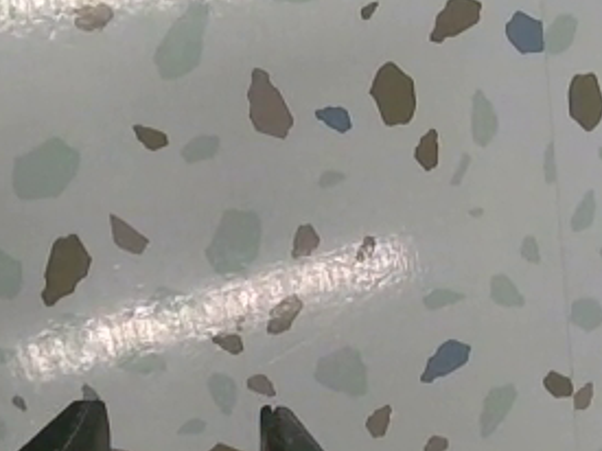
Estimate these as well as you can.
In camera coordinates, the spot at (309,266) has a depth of 261 millimeters.
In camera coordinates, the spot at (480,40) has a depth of 273 millimeters.
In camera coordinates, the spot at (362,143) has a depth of 262 millimeters.
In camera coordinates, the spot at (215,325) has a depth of 251 millimeters.
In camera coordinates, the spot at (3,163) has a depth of 222 millimeters.
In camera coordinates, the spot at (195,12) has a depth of 237 millimeters.
